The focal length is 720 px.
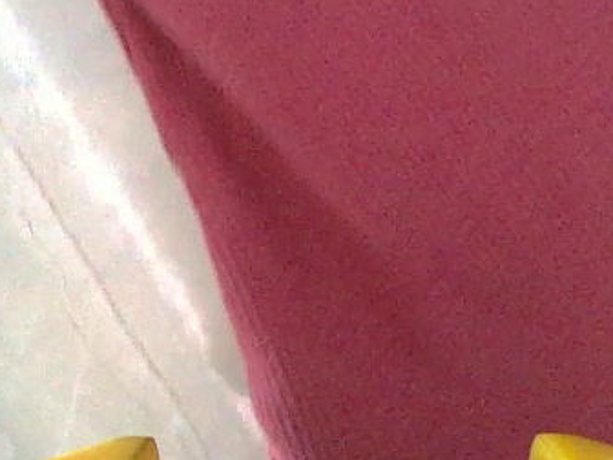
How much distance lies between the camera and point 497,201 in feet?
0.385

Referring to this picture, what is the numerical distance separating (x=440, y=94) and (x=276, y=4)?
31 millimetres

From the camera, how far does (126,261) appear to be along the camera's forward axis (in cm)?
13.1

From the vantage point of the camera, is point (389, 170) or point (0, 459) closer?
point (389, 170)

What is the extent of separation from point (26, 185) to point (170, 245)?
1.14 inches

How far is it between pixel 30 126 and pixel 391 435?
0.274 ft

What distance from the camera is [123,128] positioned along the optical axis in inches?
5.00

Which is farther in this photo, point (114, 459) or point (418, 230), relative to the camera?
point (418, 230)

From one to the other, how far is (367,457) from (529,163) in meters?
0.056

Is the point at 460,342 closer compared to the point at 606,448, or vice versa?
the point at 606,448

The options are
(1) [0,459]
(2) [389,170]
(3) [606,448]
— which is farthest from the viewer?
(1) [0,459]

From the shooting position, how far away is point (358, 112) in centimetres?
11.8

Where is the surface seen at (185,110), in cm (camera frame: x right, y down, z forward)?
(-2.0, -2.0, 12.0)

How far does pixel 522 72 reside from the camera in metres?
0.114

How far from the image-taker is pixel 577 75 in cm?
11.3

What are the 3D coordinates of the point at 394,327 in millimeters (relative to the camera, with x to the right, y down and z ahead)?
(15, 16, 121)

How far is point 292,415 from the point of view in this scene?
0.398 ft

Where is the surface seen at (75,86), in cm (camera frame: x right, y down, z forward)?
(-4.1, -2.5, 12.7)

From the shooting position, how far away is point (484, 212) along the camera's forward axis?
0.118m

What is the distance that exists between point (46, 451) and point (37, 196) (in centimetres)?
5.0

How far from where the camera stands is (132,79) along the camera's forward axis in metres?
0.125

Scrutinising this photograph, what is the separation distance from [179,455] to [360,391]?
0.040m

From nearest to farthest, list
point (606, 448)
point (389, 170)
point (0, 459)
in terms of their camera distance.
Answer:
point (606, 448) → point (389, 170) → point (0, 459)
